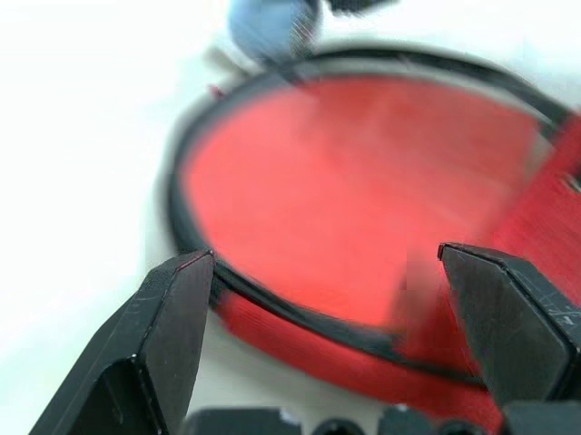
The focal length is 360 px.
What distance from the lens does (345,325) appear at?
0.096 metres

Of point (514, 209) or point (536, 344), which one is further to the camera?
point (514, 209)

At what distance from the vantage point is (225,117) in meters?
0.174

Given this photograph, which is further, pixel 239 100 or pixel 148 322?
pixel 239 100

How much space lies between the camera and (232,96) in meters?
0.187

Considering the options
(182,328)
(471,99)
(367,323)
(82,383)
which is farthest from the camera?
(471,99)

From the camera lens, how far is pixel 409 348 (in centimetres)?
9.2

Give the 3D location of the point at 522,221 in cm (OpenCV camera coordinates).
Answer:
(7.4, 0.1, 11.4)

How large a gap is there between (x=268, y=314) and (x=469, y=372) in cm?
5.4

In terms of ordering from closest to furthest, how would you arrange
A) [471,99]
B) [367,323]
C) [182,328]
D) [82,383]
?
[82,383] < [182,328] < [367,323] < [471,99]

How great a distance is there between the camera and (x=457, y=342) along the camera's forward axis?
9.4cm

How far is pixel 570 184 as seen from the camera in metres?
0.117

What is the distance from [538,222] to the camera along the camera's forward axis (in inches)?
4.42

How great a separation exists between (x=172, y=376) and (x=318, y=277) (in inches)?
2.04

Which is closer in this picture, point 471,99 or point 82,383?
point 82,383

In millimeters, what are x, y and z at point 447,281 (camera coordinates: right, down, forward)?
(47, 19, 106)

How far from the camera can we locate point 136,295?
0.070m

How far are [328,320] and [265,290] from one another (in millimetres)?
20

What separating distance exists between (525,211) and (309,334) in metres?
0.081

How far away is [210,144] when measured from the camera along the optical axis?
0.520ft

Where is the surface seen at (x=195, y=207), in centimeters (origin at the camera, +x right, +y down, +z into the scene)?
(-3.5, -0.4, 13.0)
